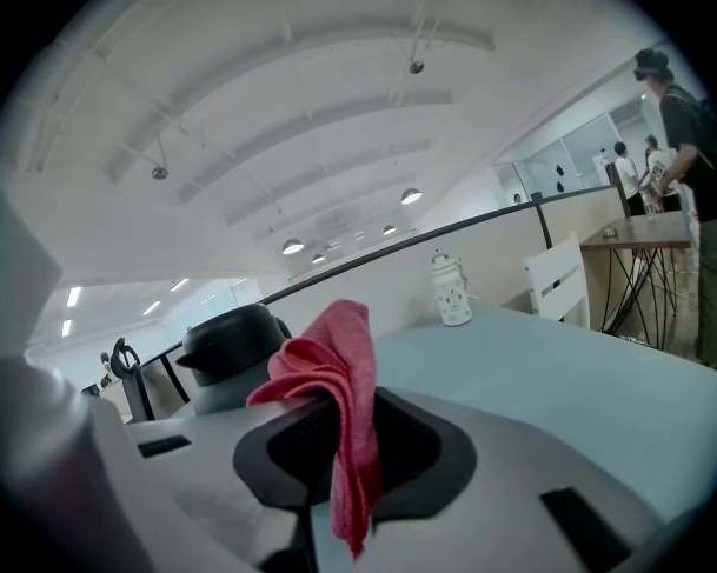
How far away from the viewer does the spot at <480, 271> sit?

21.3 in

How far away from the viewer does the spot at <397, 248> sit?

21.2 in

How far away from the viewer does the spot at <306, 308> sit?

20.9 in

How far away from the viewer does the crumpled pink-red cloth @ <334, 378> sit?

3.5 in

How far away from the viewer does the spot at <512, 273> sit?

21.4 in

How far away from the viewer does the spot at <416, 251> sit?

21.0 in

